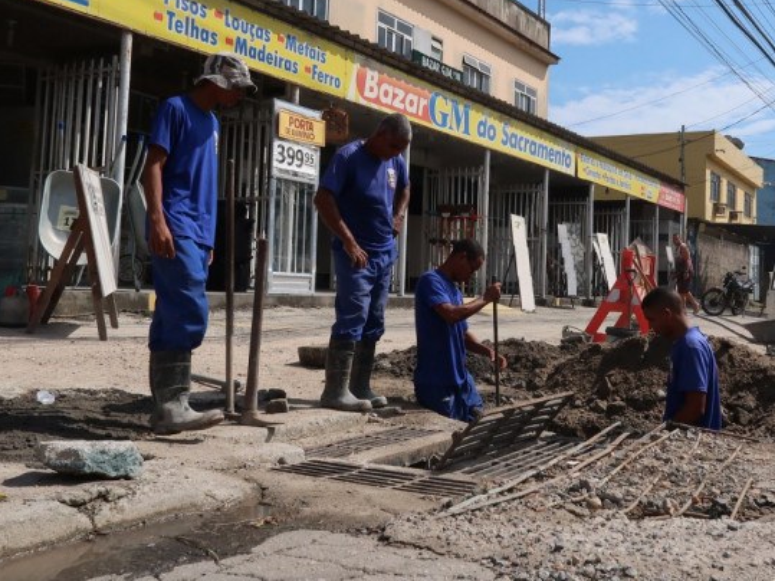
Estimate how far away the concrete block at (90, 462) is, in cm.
320.3
